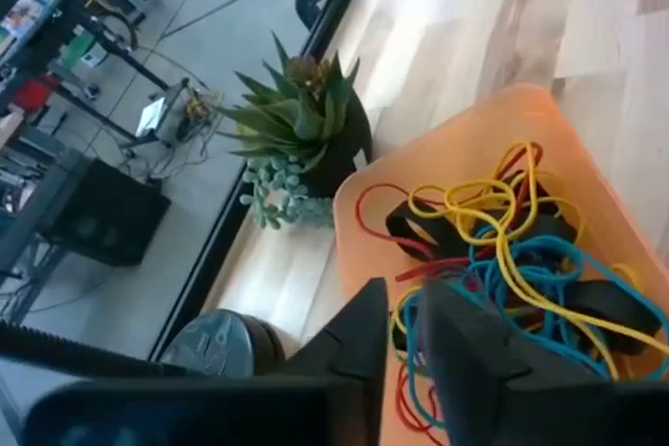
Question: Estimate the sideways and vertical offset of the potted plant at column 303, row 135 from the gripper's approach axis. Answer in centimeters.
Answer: Shift 5.3 centimeters to the left and 2.1 centimeters up.

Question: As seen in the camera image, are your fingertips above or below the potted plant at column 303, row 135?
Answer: The fingertips appear below the potted plant at column 303, row 135 in the camera image.

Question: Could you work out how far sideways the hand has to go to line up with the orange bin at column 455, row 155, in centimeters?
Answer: From here, 3.9 centimeters to the right.

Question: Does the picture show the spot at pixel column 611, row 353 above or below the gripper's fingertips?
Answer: The spot at pixel column 611, row 353 appears below the gripper's fingertips in the picture.

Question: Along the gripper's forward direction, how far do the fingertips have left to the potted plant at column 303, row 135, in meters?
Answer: Approx. 0.169 meters.

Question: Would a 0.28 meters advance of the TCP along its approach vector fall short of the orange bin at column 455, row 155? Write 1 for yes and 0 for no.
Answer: 0

